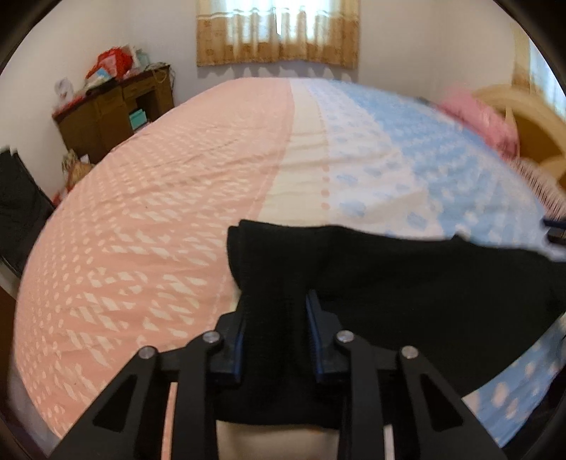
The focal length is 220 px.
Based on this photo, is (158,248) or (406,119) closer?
(158,248)

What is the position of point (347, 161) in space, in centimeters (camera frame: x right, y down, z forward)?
(10.9, -12.3, 30.3)

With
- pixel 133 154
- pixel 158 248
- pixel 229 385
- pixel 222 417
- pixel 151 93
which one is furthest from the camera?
pixel 151 93

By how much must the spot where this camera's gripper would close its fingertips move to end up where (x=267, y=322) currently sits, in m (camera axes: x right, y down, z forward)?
(-0.004, 0.005, -0.028)

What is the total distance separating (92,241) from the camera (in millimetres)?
173

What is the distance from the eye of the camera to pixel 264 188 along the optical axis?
24.3 cm

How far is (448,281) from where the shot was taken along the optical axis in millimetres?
145

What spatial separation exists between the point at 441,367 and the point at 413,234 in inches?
5.86

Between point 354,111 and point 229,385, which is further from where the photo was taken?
point 354,111

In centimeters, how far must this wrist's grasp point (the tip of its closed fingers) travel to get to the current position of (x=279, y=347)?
3.7

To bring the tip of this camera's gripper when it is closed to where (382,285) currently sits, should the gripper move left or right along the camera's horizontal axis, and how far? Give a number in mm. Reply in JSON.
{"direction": "right", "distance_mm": 77}

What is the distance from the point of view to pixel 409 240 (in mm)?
170

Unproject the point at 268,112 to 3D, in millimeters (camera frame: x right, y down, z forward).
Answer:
(-19, -317, 463)

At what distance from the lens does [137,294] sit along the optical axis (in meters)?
0.140

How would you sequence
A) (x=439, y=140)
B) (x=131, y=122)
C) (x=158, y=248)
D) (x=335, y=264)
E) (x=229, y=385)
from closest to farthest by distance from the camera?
1. (x=229, y=385)
2. (x=335, y=264)
3. (x=158, y=248)
4. (x=439, y=140)
5. (x=131, y=122)

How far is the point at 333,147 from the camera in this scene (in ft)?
1.101

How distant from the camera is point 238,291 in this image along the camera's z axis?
0.495 feet

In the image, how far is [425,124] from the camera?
0.543 meters

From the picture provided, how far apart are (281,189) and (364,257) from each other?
0.439 ft

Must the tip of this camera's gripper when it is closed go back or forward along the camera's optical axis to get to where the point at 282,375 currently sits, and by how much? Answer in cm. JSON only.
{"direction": "back", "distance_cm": 3.7}

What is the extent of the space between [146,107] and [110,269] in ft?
7.299

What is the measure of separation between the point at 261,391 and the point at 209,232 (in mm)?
141

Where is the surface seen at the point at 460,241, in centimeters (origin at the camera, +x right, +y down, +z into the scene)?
(20.3, -0.1, 17.3)

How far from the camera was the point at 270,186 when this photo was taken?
0.811 ft

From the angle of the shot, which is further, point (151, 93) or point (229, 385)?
point (151, 93)

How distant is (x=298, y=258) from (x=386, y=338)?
0.080 metres

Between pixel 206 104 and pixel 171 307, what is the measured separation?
0.654 meters
